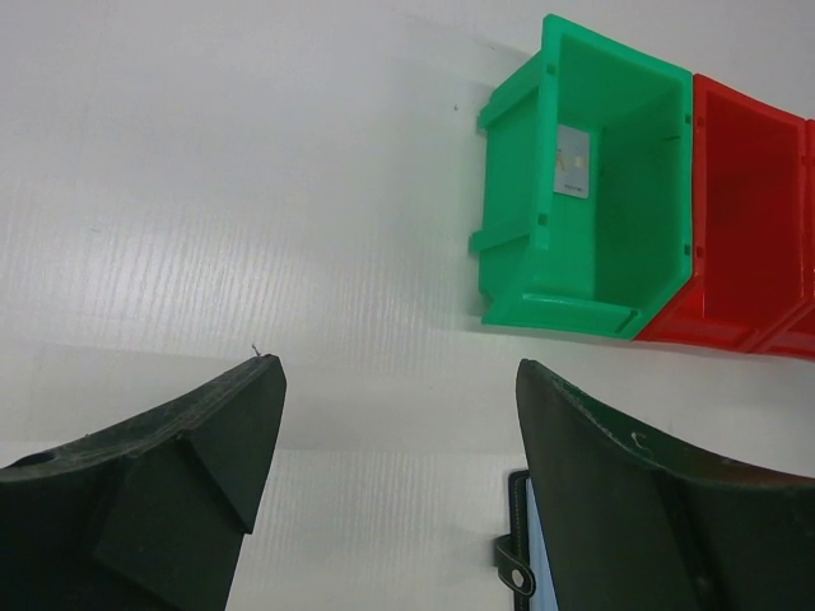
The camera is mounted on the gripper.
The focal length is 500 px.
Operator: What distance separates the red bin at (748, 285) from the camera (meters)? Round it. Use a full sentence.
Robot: The range from the camera to the red bin at (748, 285) is 0.39 metres.
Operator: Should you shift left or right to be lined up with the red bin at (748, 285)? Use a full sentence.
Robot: The red bin at (748, 285) lies to the gripper's right.
